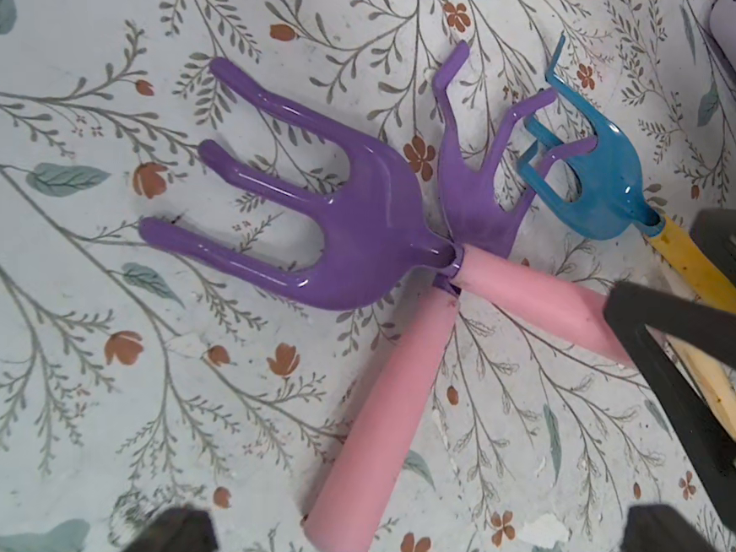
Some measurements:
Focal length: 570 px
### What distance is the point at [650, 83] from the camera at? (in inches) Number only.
12.7

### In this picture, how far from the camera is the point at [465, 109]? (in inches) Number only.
10.5

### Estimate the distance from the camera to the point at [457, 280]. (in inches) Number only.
9.1

